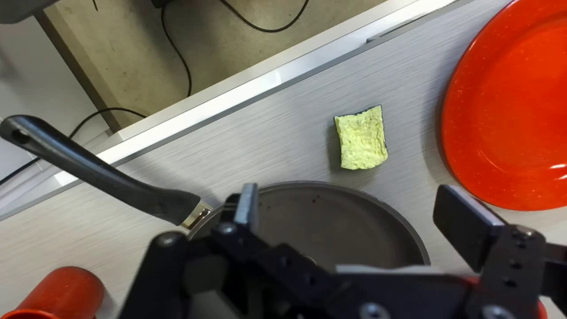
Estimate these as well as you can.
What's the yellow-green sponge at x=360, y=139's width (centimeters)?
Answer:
5.0
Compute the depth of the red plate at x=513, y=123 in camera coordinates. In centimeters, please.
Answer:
37.1
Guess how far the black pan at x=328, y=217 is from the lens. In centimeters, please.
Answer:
41.2
